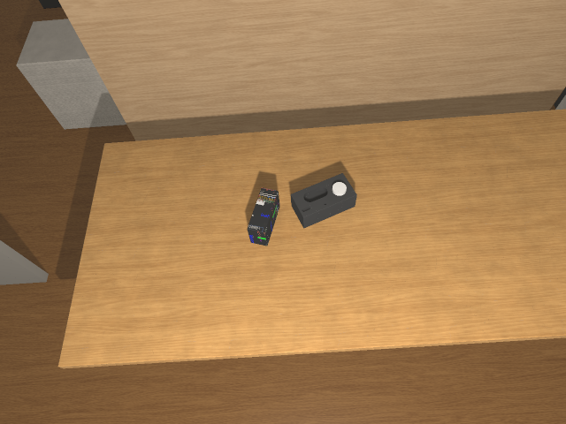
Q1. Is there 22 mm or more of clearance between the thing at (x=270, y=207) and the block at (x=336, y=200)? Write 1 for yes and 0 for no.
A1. 1

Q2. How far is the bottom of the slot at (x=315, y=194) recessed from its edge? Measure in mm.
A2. 16 mm

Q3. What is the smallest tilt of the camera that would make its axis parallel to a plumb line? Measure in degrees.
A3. 30 degrees

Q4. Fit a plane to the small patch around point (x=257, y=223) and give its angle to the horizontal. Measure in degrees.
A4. 0 degrees

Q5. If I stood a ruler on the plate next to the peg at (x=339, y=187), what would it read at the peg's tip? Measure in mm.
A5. 11 mm

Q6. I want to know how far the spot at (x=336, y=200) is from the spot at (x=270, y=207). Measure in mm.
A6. 182 mm

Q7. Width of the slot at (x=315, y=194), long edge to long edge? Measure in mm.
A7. 34 mm

